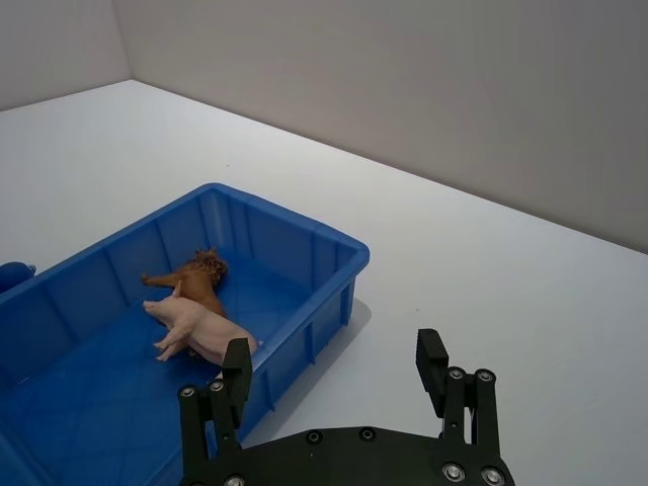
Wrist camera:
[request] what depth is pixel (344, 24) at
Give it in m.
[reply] Roughly 0.491m from the viewpoint.
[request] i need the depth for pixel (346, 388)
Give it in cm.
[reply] I'd say 29.3cm.
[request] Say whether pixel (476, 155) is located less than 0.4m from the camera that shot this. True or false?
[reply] False.
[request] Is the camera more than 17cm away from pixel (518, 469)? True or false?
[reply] True.
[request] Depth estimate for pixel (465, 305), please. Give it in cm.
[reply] It's about 35.8cm away.
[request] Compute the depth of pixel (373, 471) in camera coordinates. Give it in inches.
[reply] Maybe 3.9in.
